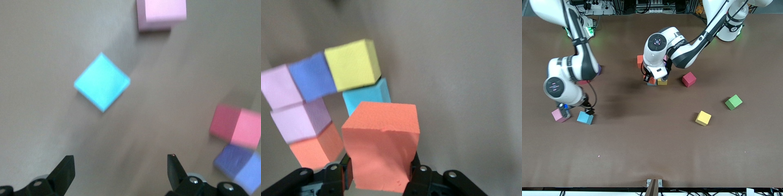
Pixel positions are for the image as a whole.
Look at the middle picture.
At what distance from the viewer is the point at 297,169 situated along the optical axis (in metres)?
0.109

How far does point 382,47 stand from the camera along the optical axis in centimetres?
26.9

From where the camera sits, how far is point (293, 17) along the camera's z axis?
26.6 cm

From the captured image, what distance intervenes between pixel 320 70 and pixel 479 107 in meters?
0.278

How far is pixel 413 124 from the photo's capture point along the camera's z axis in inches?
4.89

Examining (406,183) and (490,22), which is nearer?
(406,183)

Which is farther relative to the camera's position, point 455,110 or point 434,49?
point 455,110

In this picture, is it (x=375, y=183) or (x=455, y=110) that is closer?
(x=375, y=183)

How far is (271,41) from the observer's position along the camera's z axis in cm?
28.2

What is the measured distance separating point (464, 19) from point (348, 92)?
0.699 ft

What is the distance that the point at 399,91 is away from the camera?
29.2 cm

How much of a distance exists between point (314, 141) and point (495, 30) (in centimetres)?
34.9

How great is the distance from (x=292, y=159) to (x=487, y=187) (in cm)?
44.7

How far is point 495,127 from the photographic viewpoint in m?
0.298

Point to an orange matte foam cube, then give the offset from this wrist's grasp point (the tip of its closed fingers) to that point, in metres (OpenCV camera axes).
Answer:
(382, 150), offset (0.002, -0.024, -0.045)

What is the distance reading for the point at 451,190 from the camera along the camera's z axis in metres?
0.098

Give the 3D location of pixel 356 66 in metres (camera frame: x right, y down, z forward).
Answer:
(-0.050, -0.046, 0.221)

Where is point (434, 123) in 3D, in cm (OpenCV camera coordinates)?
(8.1, 4.6, 30.6)
